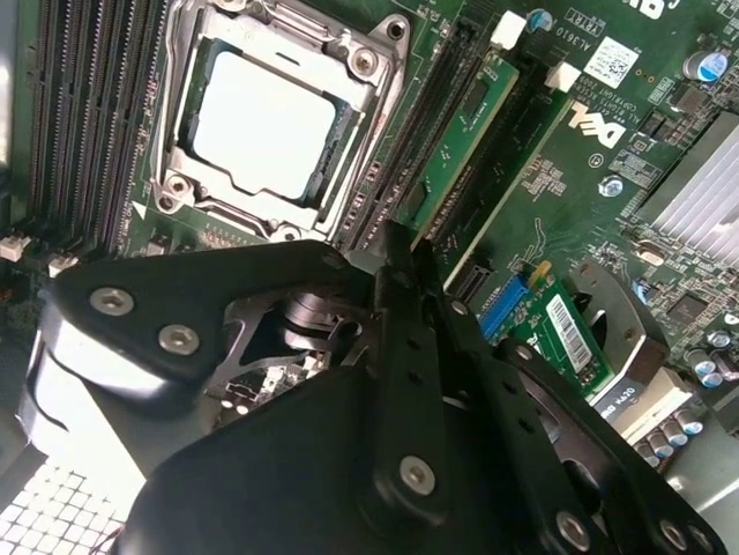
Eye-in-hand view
Operator: Less than 40 millimeters between the lens and the point at (x=377, y=503)? Return a boolean.
Robot: false
Operator: What's the distance to the point at (x=290, y=222) from the camera position?
Robot: 177 millimeters
Operator: Which is nearer to the camera, would you say: the point at (x=544, y=526) or the point at (x=288, y=69)?
Robot: the point at (x=544, y=526)
Operator: How far into the scene is the point at (x=637, y=269), counting from the camera?
Robot: 181 millimeters
Operator: Depth reading at the point at (x=144, y=271)?
Robot: 83 millimeters
